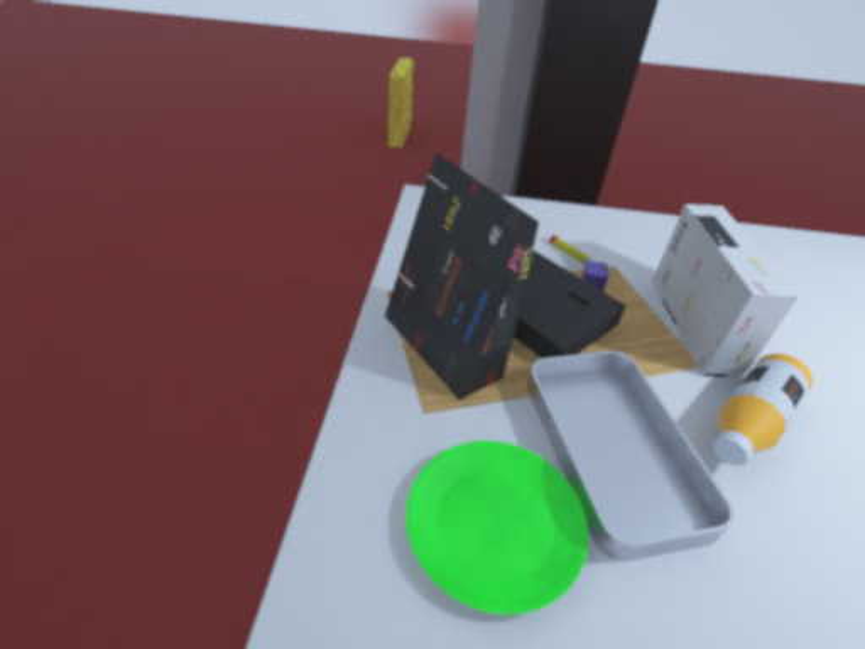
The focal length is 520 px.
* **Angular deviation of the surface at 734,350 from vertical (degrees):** 0°
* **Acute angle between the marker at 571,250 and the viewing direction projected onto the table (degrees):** 41°
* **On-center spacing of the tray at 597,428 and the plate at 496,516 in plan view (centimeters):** 14.9 cm
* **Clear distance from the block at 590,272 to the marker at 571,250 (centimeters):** 1.7 cm
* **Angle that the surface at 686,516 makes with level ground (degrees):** 0°
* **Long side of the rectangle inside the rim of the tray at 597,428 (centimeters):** 20.4 cm
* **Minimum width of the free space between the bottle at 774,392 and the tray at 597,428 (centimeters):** 2.5 cm
